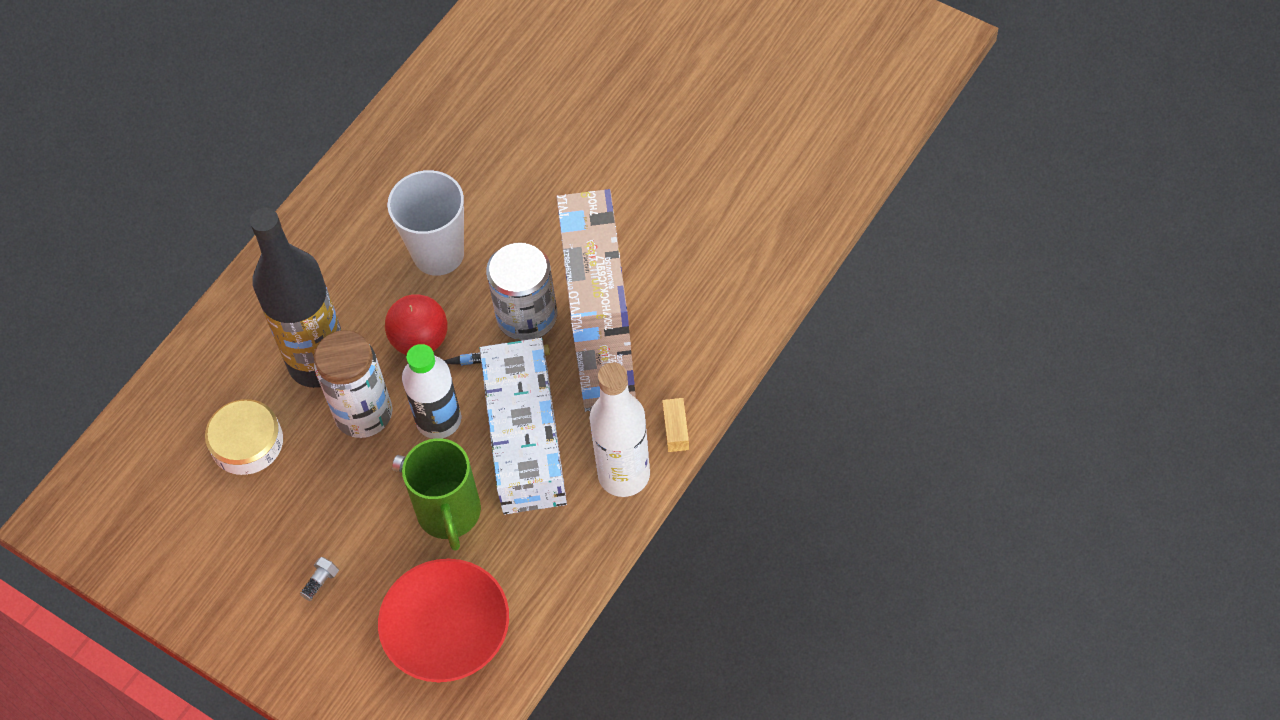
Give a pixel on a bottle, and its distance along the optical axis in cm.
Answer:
(431, 393), 212.0 cm

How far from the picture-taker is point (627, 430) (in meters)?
2.036

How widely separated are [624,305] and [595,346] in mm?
75

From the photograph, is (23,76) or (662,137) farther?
(23,76)

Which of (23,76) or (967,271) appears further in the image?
(23,76)

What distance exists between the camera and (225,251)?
343.4cm

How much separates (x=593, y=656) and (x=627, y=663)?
5.6cm

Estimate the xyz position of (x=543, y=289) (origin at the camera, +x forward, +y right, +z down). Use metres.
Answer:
(2.191, -0.111, -0.081)

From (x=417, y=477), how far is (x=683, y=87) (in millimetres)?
653

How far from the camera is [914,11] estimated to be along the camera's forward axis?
2492 millimetres

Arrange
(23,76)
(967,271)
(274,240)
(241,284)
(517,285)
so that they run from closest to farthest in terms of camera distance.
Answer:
(274,240)
(517,285)
(241,284)
(967,271)
(23,76)

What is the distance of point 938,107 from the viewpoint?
241.4 centimetres

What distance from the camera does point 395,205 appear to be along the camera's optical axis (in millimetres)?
2260

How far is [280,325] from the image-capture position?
2130 mm

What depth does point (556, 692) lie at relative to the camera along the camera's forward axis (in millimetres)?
2993

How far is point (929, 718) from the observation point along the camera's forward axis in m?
2.946

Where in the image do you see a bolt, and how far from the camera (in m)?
(319, 577), 2.109 m

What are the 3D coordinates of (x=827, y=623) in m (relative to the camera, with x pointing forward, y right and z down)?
(3.030, 0.299, 0.420)

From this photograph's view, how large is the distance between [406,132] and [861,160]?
22.84 inches
